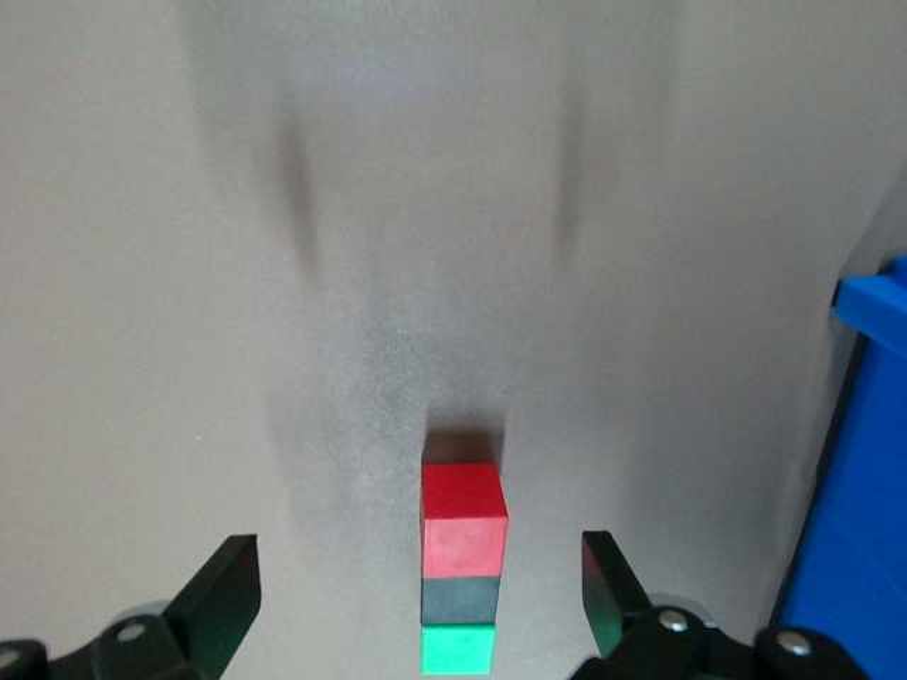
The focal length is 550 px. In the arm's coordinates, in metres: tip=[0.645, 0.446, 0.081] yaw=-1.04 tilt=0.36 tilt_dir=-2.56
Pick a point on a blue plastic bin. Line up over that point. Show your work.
Blue plastic bin: at (856, 496)
Spot straight below the gripper: (425, 392)
Error right in the picture ≈ 0.193 m
Error up in the picture ≈ -0.047 m
Picture right, in the arm's axes = (cos(yaw), sin(yaw)) = (cos(-1.04), sin(-1.04)) = (0.506, -0.862)
Picture up, in the arm's axes = (-sin(yaw), cos(yaw)) = (0.862, 0.506)
Move = error right × picture right + error up × picture up = 0.193 × (0.506, -0.862) + (-0.047) × (0.862, 0.506) = (0.057, -0.190) m
Target = tip + move = (0.645, 0.446) + (0.057, -0.190) = (0.702, 0.256) m
Length of the move = √(0.057² + (-0.190)²) = 0.198 m
Lined up before moving (within 0.02 m)? 0.198 ≥ 0.02, so no
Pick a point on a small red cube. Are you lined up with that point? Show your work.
Small red cube: at (464, 519)
Spot straight below the gripper: (425, 392)
Error right in the picture ≈ 0.015 m
Error up in the picture ≈ -0.037 m
Picture right, in the arm's axes = (cos(yaw), sin(yaw)) = (cos(-1.04), sin(-1.04)) = (0.506, -0.862)
Picture up, in the arm's axes = (-sin(yaw), cos(yaw)) = (0.862, 0.506)
Move = error right × picture right + error up × picture up = 0.015 × (0.506, -0.862) + (-0.037) × (0.862, 0.506) = (-0.024, -0.032) m
Target = tip + move = (0.645, 0.446) + (-0.024, -0.032) = (0.621, 0.414) m
Length of the move = √((-0.024)² + (-0.032)²) = 0.040 m
Lined up (within 0.02 m)? 0.040 ≥ 0.02, so no
